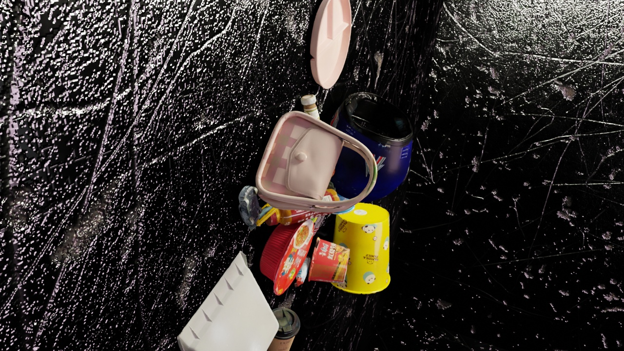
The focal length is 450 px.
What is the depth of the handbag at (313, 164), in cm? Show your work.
Endpoints: (257, 170), (377, 169)
Physical span ≈ 24.2 cm
Span in pixels = √((377 - 257)² + (170 - 169)²) = 120 px
Distance from the camera = focal length × physical span / span in pixels = 450 × 24.2 / 120 = 90.8 cm
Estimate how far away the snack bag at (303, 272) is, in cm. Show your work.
Endpoints: (310, 258), (295, 287)
Physical span ≈ 9.7 cm
Span in pixels = √((310 - 295)² + (287 - 258)²) = 33 px
Distance from the camera = focal length × physical span / span in pixels = 450 × 9.7 / 33 = 132.3 cm
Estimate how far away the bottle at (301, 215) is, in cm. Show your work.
Endpoints: (258, 220), (339, 200)
Physical span ≈ 19.0 cm
Span in pixels = √((339 - 258)² + (220 - 200)²) = 83 px
Distance from the camera = focal length × physical span / span in pixels = 450 × 19.0 / 83 = 103.0 cm
